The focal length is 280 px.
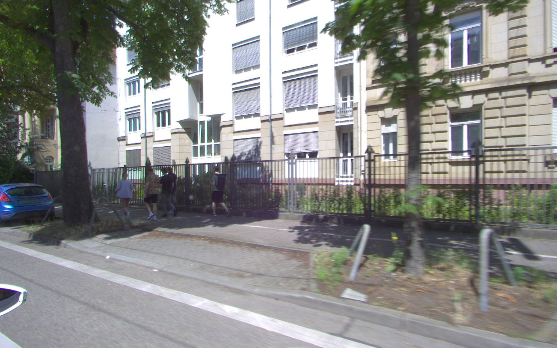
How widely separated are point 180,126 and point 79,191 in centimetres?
1348

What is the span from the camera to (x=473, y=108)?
11.7 meters

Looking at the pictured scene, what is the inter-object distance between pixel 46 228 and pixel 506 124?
16099mm

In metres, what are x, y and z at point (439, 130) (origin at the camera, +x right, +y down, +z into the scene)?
(6.86, -2.01, 12.19)

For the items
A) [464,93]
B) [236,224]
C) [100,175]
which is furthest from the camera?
[100,175]

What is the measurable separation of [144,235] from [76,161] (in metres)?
2.95

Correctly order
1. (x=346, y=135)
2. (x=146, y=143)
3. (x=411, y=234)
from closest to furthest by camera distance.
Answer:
1. (x=411, y=234)
2. (x=346, y=135)
3. (x=146, y=143)

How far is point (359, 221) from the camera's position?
8202 mm

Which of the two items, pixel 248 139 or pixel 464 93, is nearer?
pixel 464 93

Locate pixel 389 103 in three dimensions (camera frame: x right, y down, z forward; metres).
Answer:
(1.75, -1.15, 4.49)

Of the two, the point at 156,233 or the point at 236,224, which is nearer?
the point at 156,233

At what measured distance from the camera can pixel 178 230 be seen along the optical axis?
26.6ft

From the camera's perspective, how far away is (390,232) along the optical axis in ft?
23.8

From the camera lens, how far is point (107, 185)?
50.6 ft

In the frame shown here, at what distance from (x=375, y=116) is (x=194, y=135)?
1360 centimetres

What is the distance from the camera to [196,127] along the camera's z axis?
22.4 metres

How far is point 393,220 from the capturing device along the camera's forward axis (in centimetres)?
791

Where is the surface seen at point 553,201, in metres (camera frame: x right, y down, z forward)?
(6.19, 0.48, 6.43)

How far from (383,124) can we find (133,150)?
66.6 ft

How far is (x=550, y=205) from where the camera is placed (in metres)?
6.42

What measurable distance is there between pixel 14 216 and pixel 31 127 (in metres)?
24.9

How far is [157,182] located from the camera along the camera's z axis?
32.6 ft

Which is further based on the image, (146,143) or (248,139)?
(146,143)
